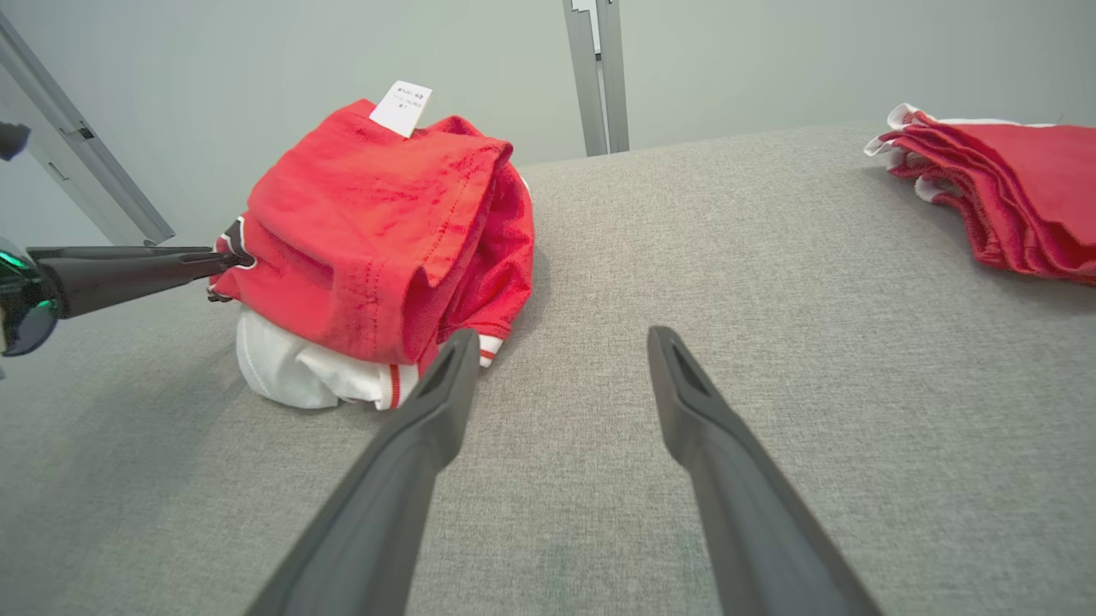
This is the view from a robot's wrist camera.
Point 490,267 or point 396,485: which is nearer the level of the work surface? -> point 490,267
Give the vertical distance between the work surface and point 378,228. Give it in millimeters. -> 73 mm
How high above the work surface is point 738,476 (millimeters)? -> 100 mm
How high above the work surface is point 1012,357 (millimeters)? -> 0 mm
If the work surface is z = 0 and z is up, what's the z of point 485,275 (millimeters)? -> 34 mm
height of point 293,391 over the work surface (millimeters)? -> 20 mm
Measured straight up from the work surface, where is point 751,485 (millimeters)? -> 101 mm
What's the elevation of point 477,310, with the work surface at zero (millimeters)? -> 24 mm
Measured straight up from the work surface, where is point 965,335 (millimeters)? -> 0 mm
